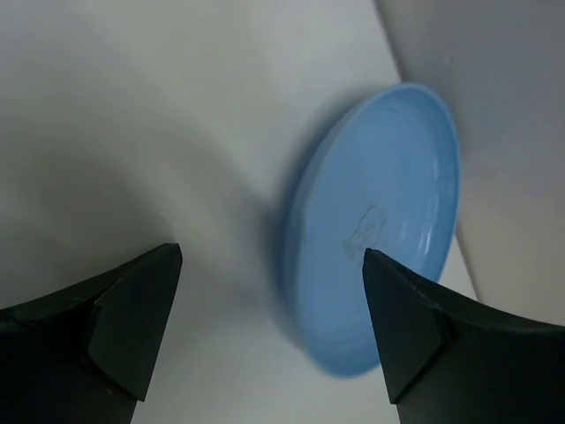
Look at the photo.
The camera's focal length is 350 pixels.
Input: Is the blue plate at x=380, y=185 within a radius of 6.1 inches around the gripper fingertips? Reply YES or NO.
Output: YES
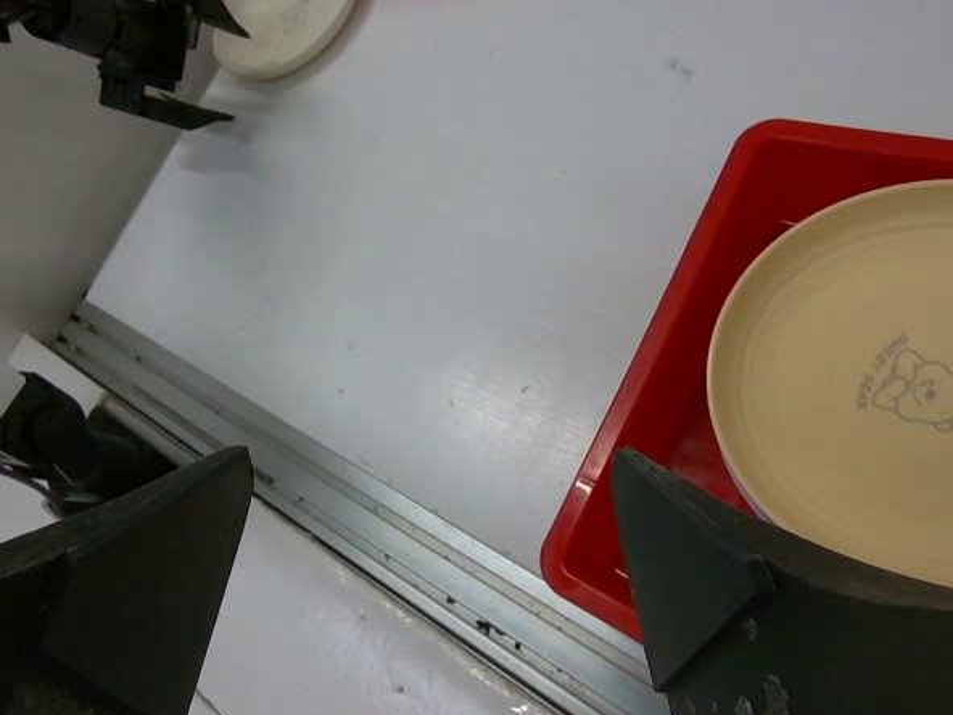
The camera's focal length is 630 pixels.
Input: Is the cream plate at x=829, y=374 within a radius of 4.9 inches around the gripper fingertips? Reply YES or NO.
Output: NO
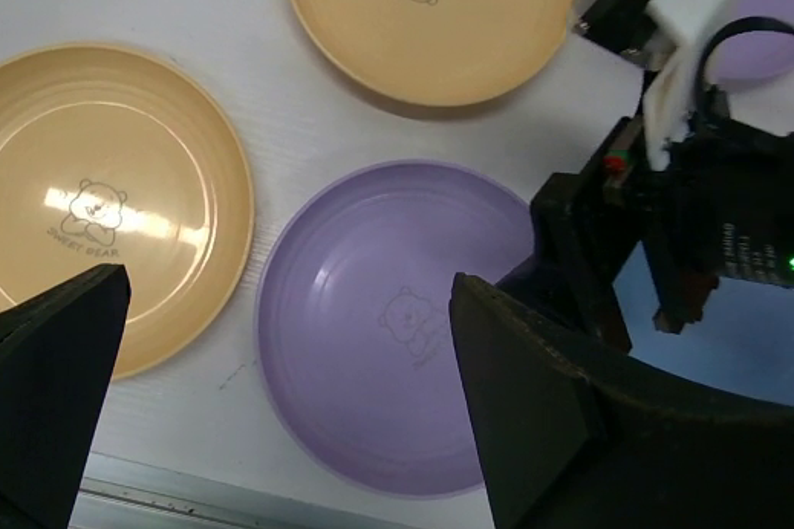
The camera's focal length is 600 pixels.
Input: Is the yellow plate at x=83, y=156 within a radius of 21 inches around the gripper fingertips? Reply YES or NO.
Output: YES
